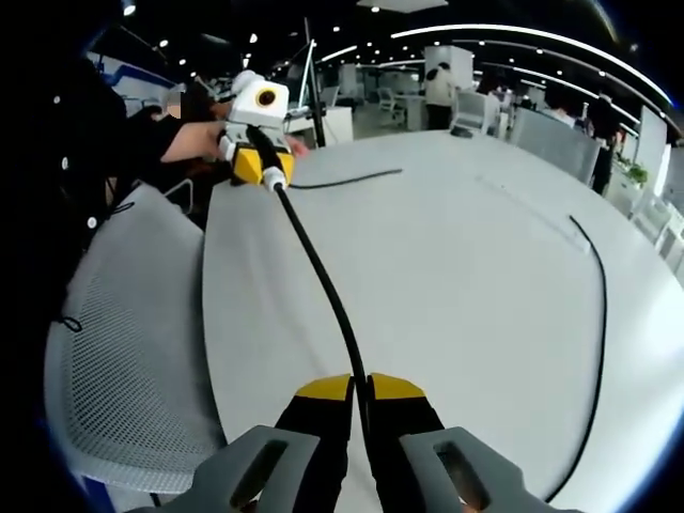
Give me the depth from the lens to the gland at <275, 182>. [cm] 18.2 centimeters
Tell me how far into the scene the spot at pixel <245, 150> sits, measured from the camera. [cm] 19.6 centimeters
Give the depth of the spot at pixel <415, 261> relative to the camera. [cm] 27.4 centimeters
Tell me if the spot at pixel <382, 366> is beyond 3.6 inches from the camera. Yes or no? yes
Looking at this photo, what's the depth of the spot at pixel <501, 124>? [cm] 236.2 centimeters
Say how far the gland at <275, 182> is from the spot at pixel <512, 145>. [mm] 1087 millimeters
